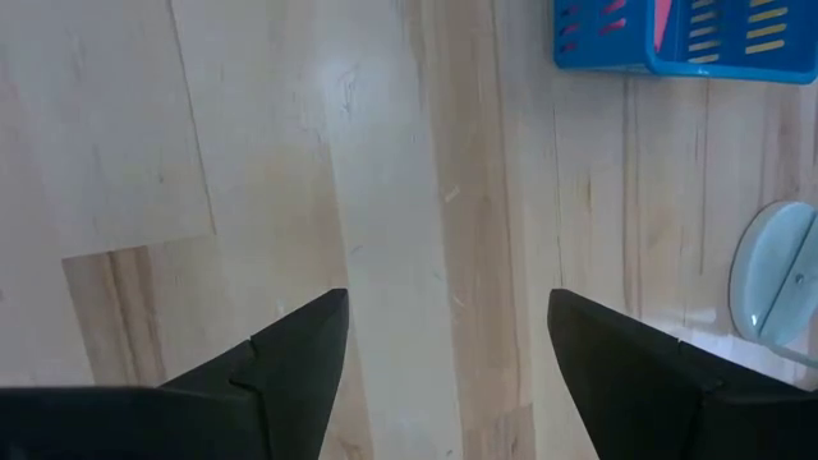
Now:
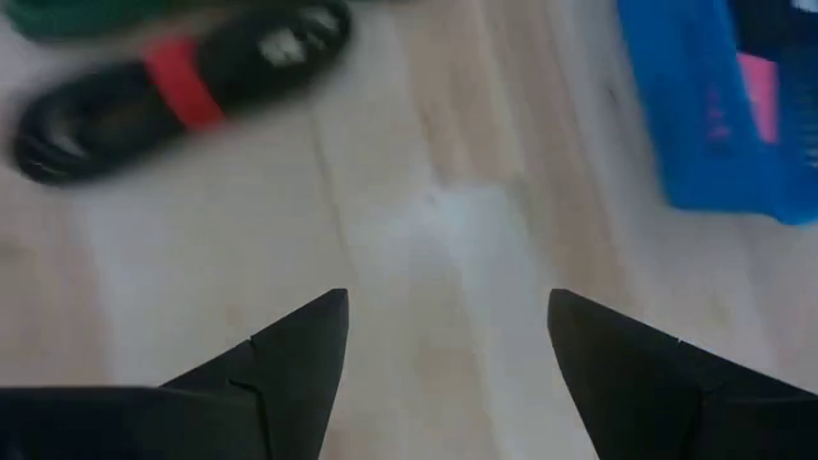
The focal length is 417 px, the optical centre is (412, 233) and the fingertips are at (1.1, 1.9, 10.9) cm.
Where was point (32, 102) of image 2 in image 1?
out of view
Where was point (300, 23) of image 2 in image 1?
out of view
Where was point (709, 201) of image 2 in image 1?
[596, 56]
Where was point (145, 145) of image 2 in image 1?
out of view
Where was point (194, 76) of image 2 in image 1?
out of view
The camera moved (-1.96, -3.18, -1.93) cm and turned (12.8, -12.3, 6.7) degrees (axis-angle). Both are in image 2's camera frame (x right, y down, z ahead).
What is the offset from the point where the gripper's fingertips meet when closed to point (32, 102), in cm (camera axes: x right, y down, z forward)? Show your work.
Same point in image 1: out of view, so can't triangulate
Depth ≈ 14.0 cm
Right of the camera = (x - centre x) * depth / focal length = (32 - 412) * 14.0 / 417 = -12.8 cm
Down from the camera = (y - centre y) * depth / focal length = (102 - 233) * 14.0 / 417 = -4.4 cm
From the fingertips = (right, down, depth) - fingertips = (-12.8, -4.4, 14.0) - (1.1, 1.9, 10.9) = (-13.9, -6.3, 3.1) cm
Between the fingers? no
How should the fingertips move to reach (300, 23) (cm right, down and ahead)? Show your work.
Same point in image 1: out of view, so can't triangulate
Depth ≈ 15.7 cm
Right of the camera = (x - centre x) * depth / focal length = (300 - 412) * 15.7 / 417 = -4.2 cm
Down from the camera = (y - centre y) * depth / focal length = (23 - 233) * 15.7 / 417 = -7.9 cm
From the fingertips = (right, down, depth) - fingertips = (-4.2, -7.9, 15.7) - (1.1, 1.9, 10.9) = (-5.3, -9.8, 4.8) cm
Between the fingers? no
